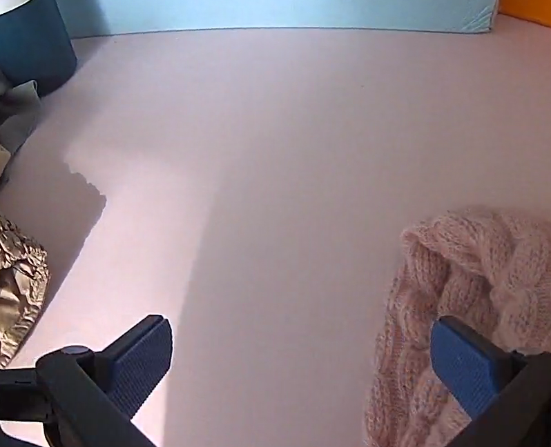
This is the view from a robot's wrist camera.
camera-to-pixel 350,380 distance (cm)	21.9
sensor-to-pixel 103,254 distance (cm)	27.6
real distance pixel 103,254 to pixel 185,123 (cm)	11.1
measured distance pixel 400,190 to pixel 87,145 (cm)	20.9
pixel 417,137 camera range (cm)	30.9
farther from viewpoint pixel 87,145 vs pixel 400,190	pixel 87,145
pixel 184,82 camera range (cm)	36.9
